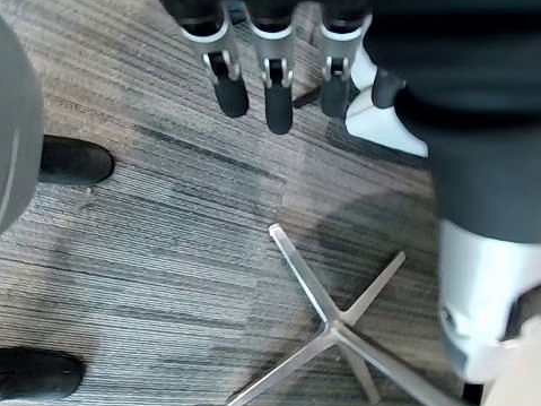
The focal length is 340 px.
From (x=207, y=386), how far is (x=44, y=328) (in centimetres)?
26.9

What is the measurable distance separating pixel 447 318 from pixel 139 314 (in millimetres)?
587

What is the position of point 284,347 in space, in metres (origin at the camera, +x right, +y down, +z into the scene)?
(0.028, 0.277, 0.673)

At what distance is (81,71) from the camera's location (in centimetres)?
53.2

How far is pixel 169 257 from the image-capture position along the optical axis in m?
0.594

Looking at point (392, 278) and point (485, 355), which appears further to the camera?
point (392, 278)

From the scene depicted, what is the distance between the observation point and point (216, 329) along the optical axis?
0.628 metres

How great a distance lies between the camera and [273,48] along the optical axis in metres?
0.136

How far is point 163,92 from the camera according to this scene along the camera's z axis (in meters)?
0.569

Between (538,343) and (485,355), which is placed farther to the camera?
(538,343)

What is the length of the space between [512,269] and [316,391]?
2.437 ft

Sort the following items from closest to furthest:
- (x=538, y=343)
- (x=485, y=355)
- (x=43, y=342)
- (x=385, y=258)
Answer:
1. (x=485, y=355)
2. (x=538, y=343)
3. (x=43, y=342)
4. (x=385, y=258)

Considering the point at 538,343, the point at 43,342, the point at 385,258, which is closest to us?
the point at 538,343

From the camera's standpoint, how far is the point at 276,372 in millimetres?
634

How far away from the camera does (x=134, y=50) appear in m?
0.551

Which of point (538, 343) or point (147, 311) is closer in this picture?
point (538, 343)

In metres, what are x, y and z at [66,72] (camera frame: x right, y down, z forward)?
(-0.291, -0.188, 0.526)

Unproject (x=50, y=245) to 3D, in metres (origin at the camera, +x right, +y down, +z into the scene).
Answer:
(-0.312, 0.060, 0.540)

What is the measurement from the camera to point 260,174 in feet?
2.088

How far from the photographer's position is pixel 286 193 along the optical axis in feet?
2.157

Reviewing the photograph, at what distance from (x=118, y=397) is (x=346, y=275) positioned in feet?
1.444
